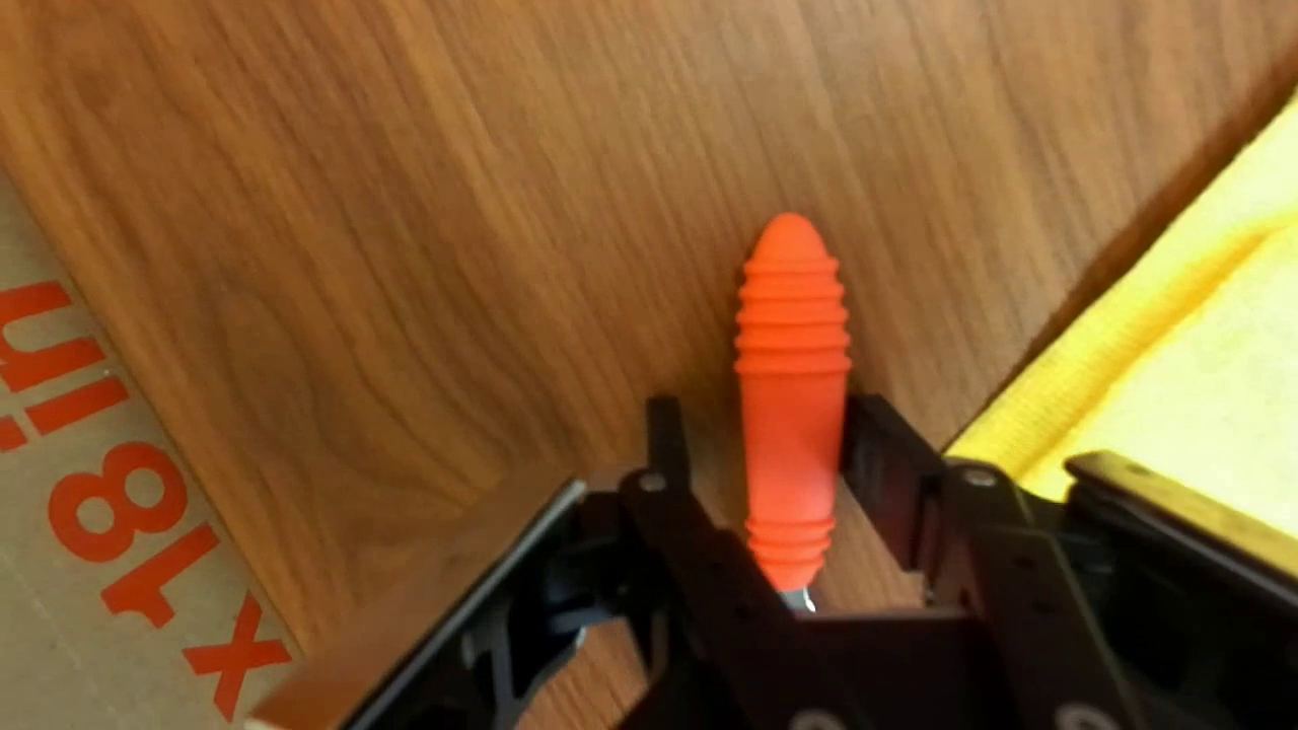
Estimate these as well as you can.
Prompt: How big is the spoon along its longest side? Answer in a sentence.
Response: End to end, the spoon spans about 0.083 m.

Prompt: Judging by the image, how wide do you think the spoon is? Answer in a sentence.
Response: The physical width of the spoon comes out to 0.022 m.

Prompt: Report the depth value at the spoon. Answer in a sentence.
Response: The estimated depth of the spoon from the camera is 0.158 m.

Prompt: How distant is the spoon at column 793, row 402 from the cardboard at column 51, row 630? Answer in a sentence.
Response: The spoon lies at a distance from the cardboard of about 0.162 m.

